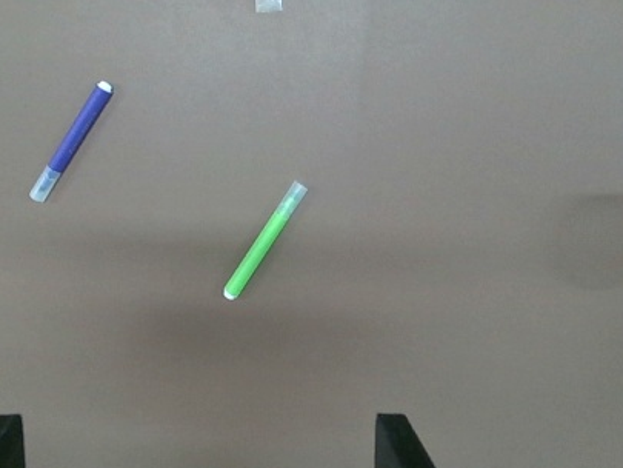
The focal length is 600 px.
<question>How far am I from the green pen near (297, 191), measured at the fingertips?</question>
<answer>41.1 cm</answer>
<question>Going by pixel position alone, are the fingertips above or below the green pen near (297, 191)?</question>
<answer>below</answer>
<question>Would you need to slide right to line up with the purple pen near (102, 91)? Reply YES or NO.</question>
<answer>NO</answer>
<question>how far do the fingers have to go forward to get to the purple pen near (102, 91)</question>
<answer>40.1 cm</answer>
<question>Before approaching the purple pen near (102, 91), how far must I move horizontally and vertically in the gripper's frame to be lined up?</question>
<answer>11.7 cm to the left, 13.0 cm up</answer>
